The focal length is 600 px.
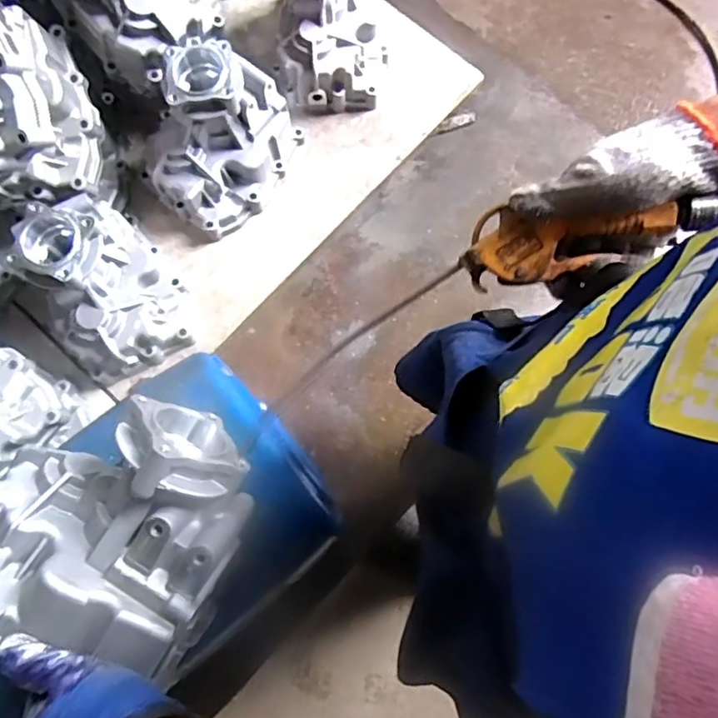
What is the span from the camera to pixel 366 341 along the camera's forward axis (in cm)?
90.8

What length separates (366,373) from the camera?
90.4 centimetres

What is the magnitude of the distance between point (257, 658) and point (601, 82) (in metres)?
1.55

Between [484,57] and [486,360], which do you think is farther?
[484,57]

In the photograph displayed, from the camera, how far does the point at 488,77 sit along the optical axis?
39.23 inches

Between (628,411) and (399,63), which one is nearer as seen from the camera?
(628,411)

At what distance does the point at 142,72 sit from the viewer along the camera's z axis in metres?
0.84

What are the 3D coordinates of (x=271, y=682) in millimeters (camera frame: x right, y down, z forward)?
(-174, 639, 1175)

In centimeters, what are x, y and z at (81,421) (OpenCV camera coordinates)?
(-38.8, 8.7, 83.1)

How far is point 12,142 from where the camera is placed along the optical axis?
2.227ft

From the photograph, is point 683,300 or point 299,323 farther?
point 299,323

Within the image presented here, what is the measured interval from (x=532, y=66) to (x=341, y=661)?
1.46 m

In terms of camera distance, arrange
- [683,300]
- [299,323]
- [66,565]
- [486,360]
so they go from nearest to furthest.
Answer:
[683,300]
[486,360]
[66,565]
[299,323]

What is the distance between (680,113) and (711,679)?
34.2 cm

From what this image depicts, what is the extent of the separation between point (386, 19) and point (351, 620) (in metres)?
1.11

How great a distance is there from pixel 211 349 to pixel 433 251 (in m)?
0.38

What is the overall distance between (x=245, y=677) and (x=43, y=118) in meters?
1.03

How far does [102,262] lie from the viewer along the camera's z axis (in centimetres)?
80.9

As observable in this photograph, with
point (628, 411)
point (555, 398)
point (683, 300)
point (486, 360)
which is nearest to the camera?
point (628, 411)

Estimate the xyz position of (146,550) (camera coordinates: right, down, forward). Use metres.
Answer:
(-0.170, 0.152, 0.474)

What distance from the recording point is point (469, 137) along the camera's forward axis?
97.8 centimetres

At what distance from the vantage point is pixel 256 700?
1163 mm

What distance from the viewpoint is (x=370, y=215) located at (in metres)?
0.96
